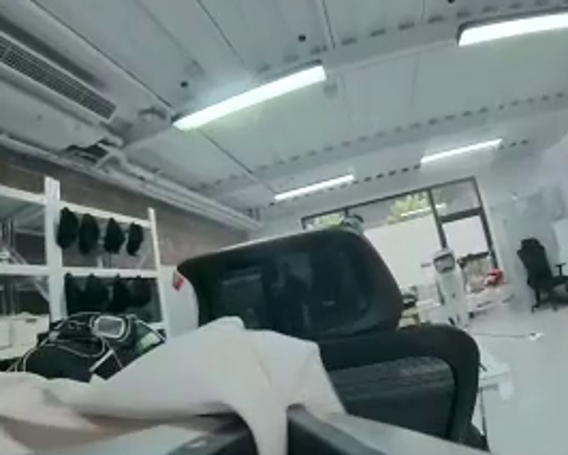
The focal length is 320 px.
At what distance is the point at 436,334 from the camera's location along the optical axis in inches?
15.06

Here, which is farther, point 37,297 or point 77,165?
point 77,165

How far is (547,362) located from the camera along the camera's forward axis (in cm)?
224.4

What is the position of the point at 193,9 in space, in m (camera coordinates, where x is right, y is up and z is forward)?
(-0.587, 1.417, 1.855)

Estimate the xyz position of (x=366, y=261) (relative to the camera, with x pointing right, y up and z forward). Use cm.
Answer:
(11.1, -4.6, 42.7)

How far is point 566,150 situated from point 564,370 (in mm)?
4126

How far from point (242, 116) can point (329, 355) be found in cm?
319.4

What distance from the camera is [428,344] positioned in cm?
38.2

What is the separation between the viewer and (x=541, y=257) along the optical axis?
4259 millimetres

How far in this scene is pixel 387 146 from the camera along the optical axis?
4.202 m

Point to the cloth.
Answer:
[163,379]

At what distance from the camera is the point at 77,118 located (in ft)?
7.194

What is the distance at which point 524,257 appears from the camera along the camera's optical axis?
4.365 m

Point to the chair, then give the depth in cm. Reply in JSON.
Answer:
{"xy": [332, 306], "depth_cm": 42.9}

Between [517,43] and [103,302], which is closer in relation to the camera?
[103,302]

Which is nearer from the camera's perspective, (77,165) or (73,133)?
(73,133)

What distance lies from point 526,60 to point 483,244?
2755 millimetres

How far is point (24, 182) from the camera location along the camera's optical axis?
88.03 inches

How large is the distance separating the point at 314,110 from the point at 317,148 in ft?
3.258
